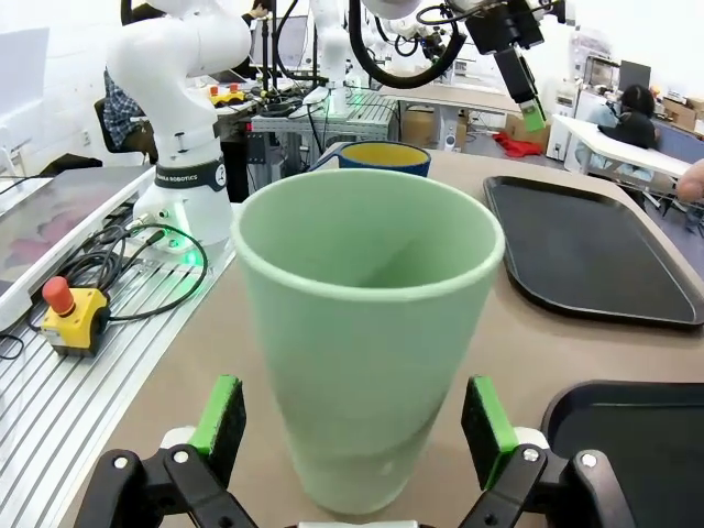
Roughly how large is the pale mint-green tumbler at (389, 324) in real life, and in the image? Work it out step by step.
Physical span ≈ 12.0 cm
Edges: (350, 170), (422, 448)
Span in the image = √((422 - 350)² + (448 - 170)²) = 287 px
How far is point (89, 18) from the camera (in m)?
2.011
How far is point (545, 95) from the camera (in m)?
4.097
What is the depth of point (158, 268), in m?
0.617
